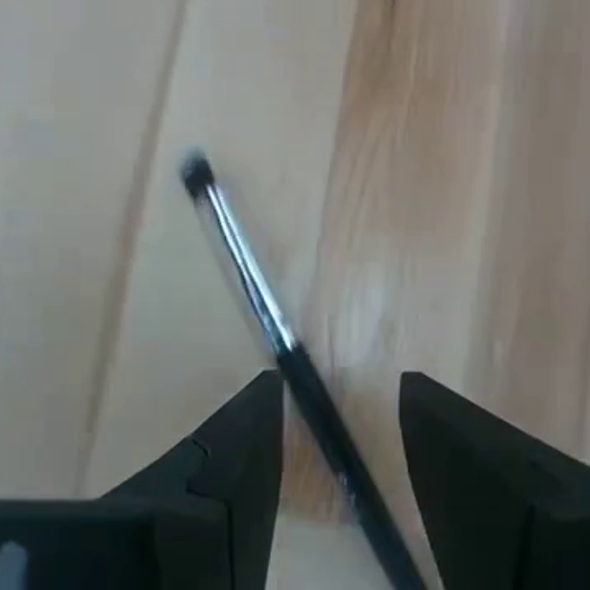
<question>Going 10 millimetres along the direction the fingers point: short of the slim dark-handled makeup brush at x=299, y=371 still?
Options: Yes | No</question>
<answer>Yes</answer>
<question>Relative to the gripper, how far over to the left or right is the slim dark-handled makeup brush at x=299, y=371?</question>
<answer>left by 9 millimetres</answer>
